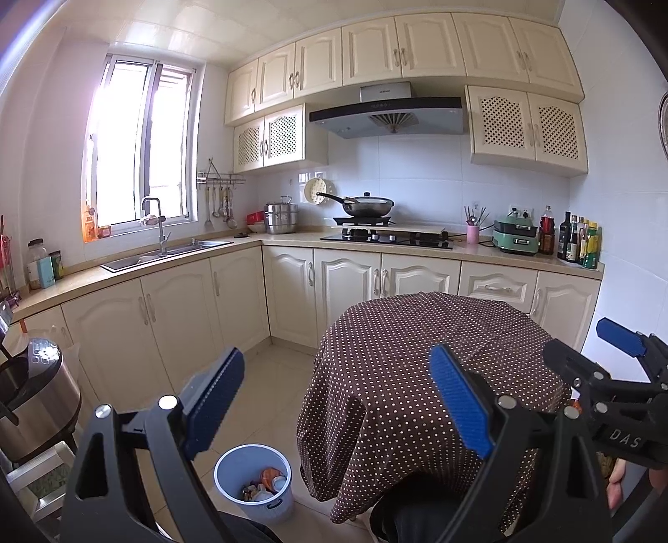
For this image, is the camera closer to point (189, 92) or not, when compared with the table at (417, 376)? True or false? false
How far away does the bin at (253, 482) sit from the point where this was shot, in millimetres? 694 mm
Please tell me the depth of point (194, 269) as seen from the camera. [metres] 1.200 m
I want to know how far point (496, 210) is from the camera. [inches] 55.5 in
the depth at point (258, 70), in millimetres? 1475 mm
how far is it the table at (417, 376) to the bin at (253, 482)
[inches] 31.0 in
